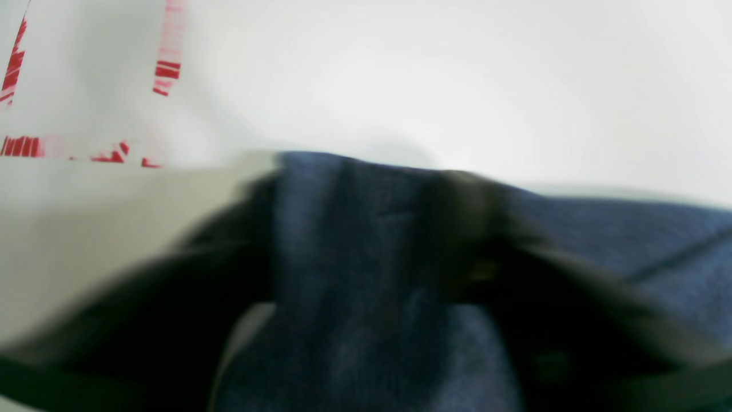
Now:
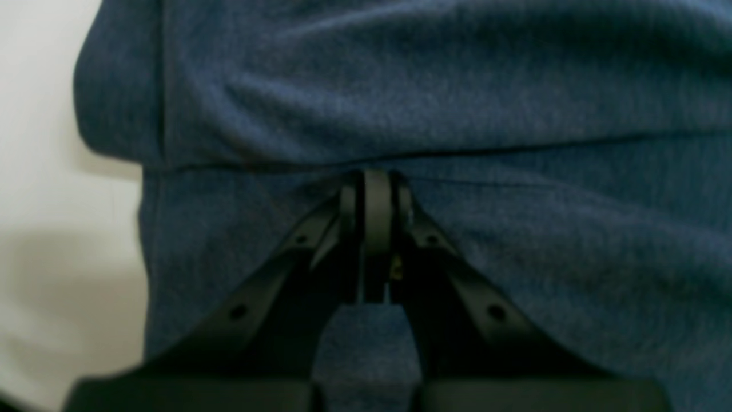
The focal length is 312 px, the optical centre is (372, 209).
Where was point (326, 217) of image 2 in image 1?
moved
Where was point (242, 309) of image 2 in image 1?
on the gripper
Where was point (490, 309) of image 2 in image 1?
on the gripper
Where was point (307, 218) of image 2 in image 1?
moved
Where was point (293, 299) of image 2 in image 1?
on the gripper
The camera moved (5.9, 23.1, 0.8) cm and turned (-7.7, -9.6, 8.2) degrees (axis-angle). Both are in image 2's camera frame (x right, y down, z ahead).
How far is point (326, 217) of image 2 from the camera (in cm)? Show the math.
Match in image 1: it moved, so can't triangulate
Estimated depth: about 9.6 cm
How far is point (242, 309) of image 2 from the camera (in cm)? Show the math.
Match in image 1: it moves with the camera, so can't triangulate
Estimated depth: about 6.4 cm
